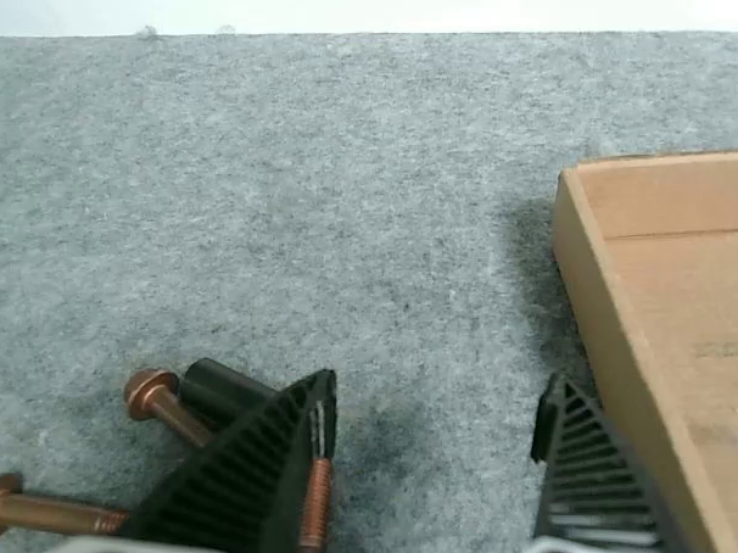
depth reading for pixel (0, 123): 13.7 in
distance camera to pixel (383, 143): 11.9 in
pixel (77, 534) observed depth: 6.6 in
estimated 3D distance, pixel (328, 418) to pixel (0, 123): 13.6 in
depth reading for pixel (246, 88): 14.0 in
